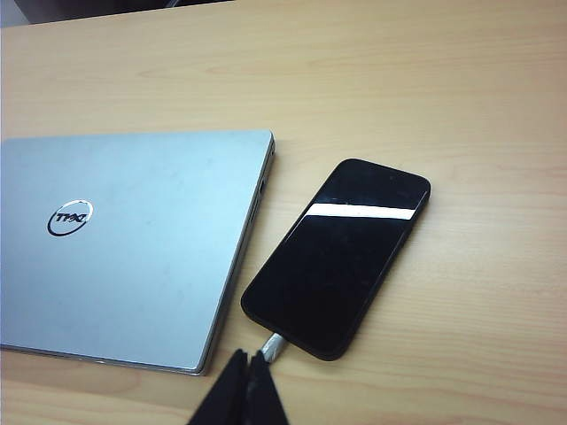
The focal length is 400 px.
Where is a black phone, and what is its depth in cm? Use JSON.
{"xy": [315, 287], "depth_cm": 27.5}
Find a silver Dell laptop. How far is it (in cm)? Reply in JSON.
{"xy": [127, 226], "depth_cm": 33.4}
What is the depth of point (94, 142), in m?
0.42
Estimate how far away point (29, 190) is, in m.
0.39
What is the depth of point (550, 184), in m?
0.31
